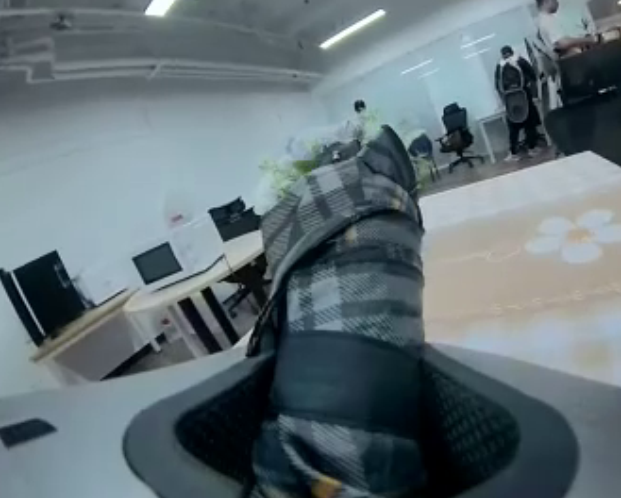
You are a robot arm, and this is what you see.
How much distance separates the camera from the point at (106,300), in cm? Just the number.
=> 194.5
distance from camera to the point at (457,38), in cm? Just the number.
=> 408.3
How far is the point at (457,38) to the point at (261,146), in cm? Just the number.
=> 432.1
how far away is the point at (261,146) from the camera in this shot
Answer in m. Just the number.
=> 4.640
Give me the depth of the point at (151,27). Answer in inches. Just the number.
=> 114.6
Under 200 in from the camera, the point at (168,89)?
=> Yes
